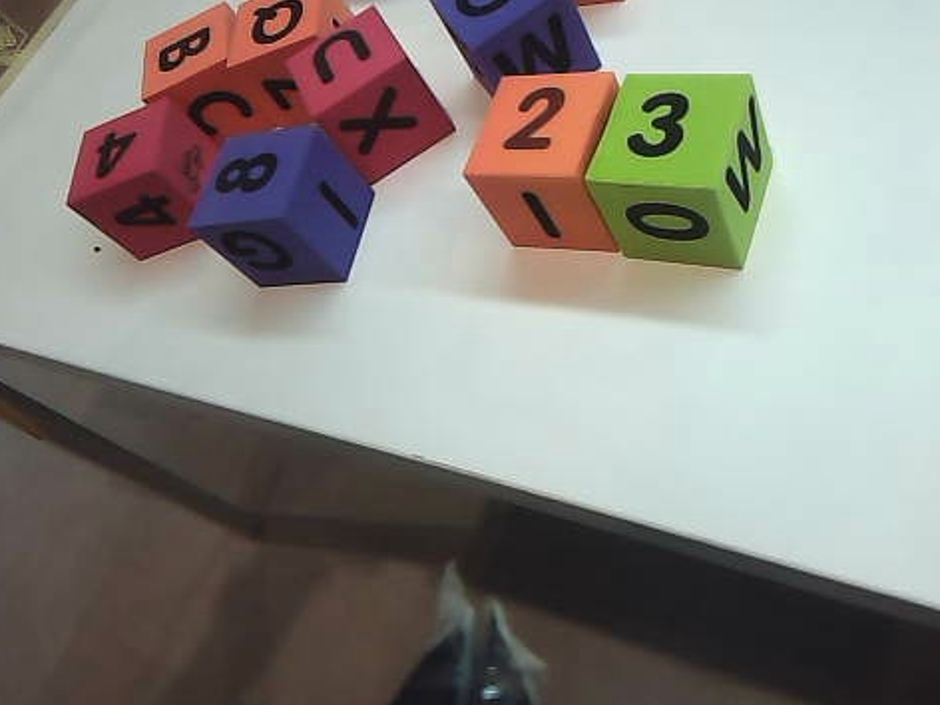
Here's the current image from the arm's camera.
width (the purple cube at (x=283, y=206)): 68 millimeters
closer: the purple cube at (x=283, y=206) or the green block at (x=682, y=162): the green block
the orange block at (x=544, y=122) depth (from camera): 344 millimeters
